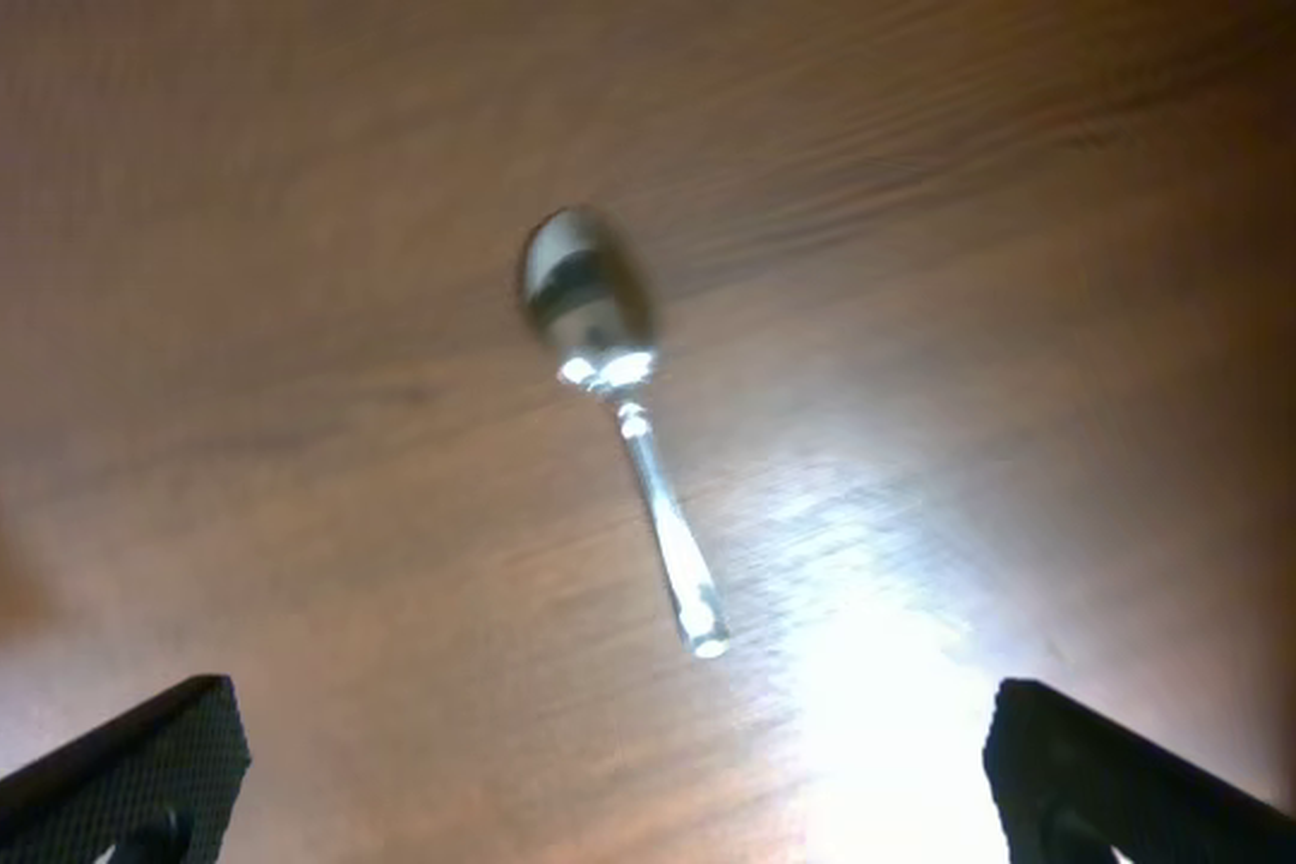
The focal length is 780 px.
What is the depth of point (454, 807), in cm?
34.7
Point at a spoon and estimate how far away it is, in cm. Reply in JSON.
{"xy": [584, 301], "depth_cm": 28.2}
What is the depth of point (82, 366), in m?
0.268
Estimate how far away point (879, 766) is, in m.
0.372
